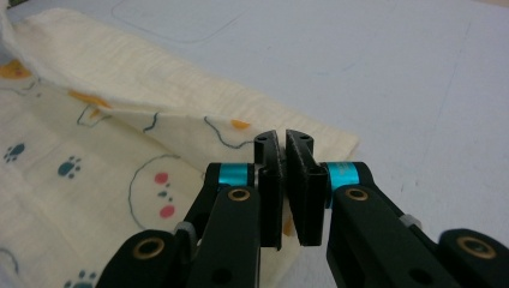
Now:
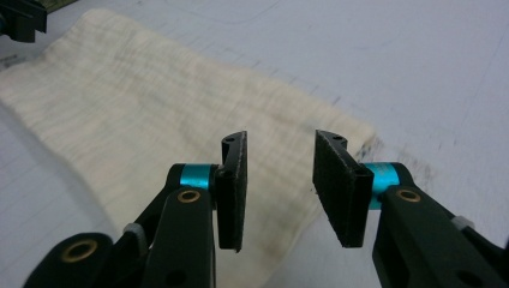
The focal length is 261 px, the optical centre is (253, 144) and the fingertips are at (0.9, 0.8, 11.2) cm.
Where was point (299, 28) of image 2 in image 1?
[260, 48]
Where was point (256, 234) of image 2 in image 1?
out of view
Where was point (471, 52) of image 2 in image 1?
[429, 78]
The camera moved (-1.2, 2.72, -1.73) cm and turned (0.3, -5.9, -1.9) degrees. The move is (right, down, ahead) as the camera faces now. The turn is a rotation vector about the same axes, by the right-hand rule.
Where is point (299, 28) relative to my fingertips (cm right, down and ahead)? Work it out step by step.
In image 1: (260, 48)
Lens distortion: small
Corrected for the turn = (260, 48) rotated by (-0.3, 5.9, 1.9) degrees = (290, 49)
Parallax in y = 49 - 28 = 21 px
Pixels from centre = 49 - 144 = -95 px
Depth = (focal length × move down - pixels from centre × move ahead) / parallax = (261 × 2.72 - (-95) × (-1.73)) / 21 = (709.92 - 164.35) / 21 = 545.57 / 21 = 26.0 cm
Right of the camera = (x - centre x) × depth / focal length = (299 - 253) × 26.0 / 261 = 4.6 cm
Down from the camera = (y - centre y) × depth / focal length = (28 - 144) × 26.0 / 261 = -11.6 cm
From the fingertips = (right, down, depth) - fingertips = (4.6, -11.6, 26.0) - (0.9, 0.8, 11.2) = (3.7, -12.4, 14.8) cm
Is that point where the fingertips would close? no
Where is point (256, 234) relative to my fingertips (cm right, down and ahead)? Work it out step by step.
In image 1: out of view, so can't triangulate
Estimated depth ≈ 13.6 cm
Right of the camera = (x - centre x) × depth / focal length = (256 - 253) × 13.6 / 261 = 0.2 cm
Down from the camera = (y - centre y) × depth / focal length = (234 - 144) × 13.6 / 261 = 4.7 cm
From the fingertips = (right, down, depth) - fingertips = (0.2, 4.7, 13.6) - (0.9, 0.8, 11.2) = (-0.7, 3.9, 2.4) cm
Is that point where the fingertips would close? no
